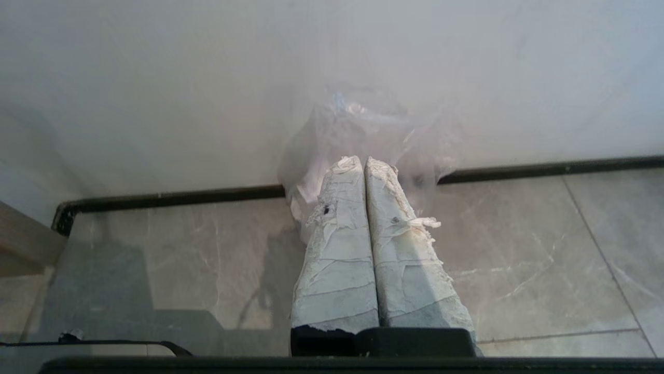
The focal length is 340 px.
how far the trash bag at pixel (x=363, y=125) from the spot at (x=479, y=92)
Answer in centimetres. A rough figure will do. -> 30 cm
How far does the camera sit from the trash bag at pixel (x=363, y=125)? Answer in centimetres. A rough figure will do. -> 43 cm
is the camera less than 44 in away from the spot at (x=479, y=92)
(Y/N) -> Y
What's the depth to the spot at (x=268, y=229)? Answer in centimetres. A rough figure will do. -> 79 cm
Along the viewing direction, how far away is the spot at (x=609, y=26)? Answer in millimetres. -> 511 mm
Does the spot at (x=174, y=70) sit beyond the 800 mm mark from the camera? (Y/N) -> N
